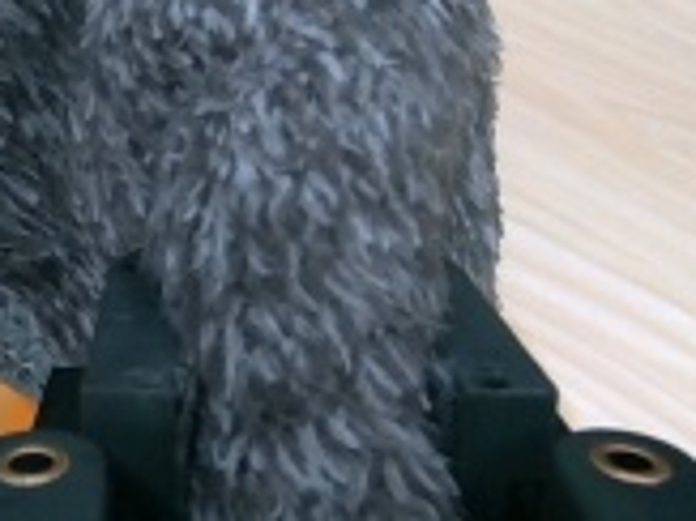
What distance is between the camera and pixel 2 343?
4.13 inches

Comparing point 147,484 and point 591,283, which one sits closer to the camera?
point 147,484

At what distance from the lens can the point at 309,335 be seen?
3.03 inches

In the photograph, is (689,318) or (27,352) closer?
(27,352)

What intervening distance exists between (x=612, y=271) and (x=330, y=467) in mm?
246

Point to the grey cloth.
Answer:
(194,23)

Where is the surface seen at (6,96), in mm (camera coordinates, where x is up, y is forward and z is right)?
(19, 103, -40)

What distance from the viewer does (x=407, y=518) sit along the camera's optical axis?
74mm

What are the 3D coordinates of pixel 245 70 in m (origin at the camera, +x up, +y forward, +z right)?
(0.017, 0.085, -0.010)

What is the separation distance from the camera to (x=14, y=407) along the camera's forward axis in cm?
16.5

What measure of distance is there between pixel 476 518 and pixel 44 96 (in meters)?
0.066

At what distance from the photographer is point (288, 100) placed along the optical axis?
0.082m

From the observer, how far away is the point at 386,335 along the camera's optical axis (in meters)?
0.079

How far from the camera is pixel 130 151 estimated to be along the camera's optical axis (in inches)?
3.56

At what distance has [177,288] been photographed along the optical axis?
81mm
